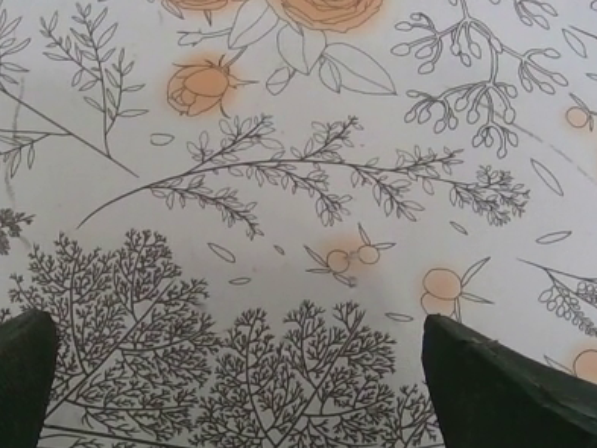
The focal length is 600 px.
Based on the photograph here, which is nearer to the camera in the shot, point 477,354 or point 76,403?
point 477,354

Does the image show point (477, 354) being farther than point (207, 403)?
No

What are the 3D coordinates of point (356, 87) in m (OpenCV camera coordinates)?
(0.017, -0.042, 0.189)

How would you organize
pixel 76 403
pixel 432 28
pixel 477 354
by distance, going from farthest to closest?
pixel 432 28 > pixel 76 403 > pixel 477 354

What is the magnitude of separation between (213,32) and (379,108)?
5.7 cm

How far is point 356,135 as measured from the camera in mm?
185

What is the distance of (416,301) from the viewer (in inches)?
6.83

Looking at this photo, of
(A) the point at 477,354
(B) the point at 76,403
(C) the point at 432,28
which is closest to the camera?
(A) the point at 477,354

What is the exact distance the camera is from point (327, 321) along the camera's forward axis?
168 millimetres

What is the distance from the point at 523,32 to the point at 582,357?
0.103 m

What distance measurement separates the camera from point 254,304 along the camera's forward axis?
6.57 inches

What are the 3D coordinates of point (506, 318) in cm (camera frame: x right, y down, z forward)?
(5.9, 2.7, 17.6)

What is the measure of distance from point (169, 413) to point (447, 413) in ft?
0.236

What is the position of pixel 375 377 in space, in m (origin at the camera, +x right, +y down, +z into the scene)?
(0.021, 0.042, 0.166)

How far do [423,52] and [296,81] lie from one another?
0.042 metres

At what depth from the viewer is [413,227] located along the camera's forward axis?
7.06 inches

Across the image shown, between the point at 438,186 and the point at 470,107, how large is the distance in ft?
0.094

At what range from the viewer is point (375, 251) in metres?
0.176

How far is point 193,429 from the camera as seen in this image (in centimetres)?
15.6

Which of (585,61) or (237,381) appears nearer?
(237,381)

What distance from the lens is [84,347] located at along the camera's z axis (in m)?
0.157

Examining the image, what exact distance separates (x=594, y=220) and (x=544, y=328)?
37 millimetres

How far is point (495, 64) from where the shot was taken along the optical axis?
0.197 metres
